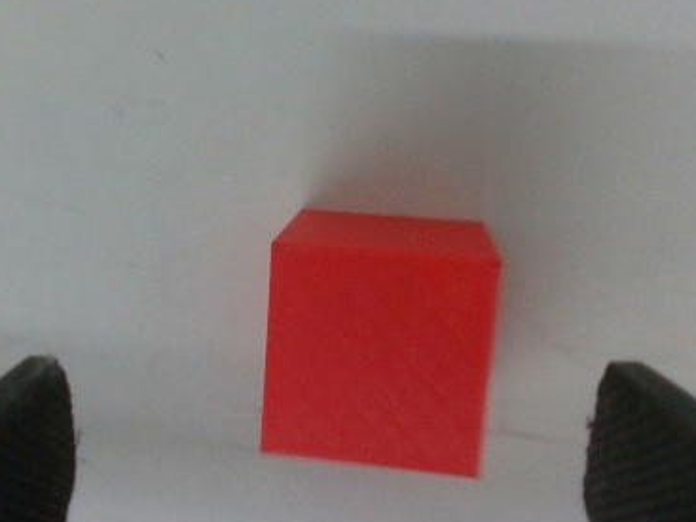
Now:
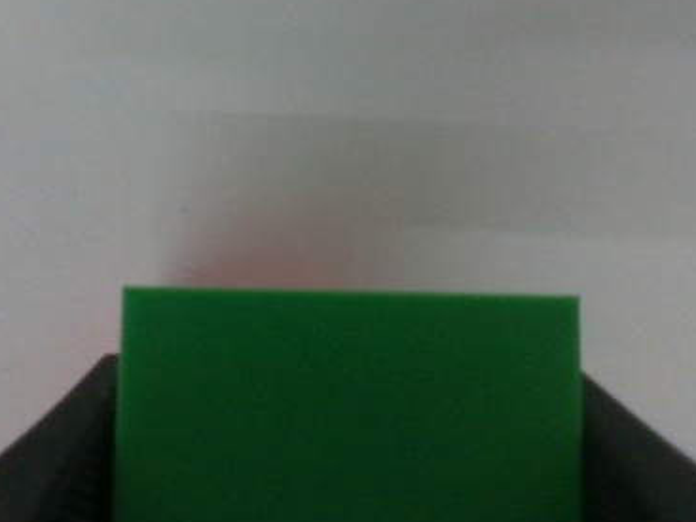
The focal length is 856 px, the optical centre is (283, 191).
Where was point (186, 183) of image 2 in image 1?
[333, 102]
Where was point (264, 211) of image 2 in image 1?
[403, 130]
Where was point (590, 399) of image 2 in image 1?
on the gripper
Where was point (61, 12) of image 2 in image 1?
out of view
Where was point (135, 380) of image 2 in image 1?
on the gripper
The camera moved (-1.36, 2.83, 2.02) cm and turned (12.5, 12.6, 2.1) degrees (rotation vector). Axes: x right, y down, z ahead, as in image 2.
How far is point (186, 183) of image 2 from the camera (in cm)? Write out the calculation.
Same point in image 1: (333, 102)
Lens distortion: small
With the camera's turn undone = (333, 102) rotated by (-12.5, -12.6, -2.1) degrees = (143, 292)
Parallax in y = 292 - 183 = 109 px
Pixels from centre = 292 - 191 = 101 px
Depth = (focal length * move down - pixels from centre * move ahead) / parallax = (856 * 2.83 - 101 * 2.02) / 109 = (2422.48 - 204.02) / 109 = 2218.46 / 109 = 20.4 cm
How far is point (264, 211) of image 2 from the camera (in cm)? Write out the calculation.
Same point in image 1: (403, 130)
Lens distortion: small
With the camera's turn undone = (403, 130) rotated by (-12.5, -12.6, -2.1) degrees = (214, 317)
Parallax in y = 317 - 211 = 106 px
Pixels from centre = 317 - 191 = 126 px
Depth = (focal length * move down - pixels from centre * move ahead) / parallax = (856 * 2.83 - 126 * 2.02) / 106 = (2422.48 - 254.52) / 106 = 2167.96 / 106 = 20.5 cm
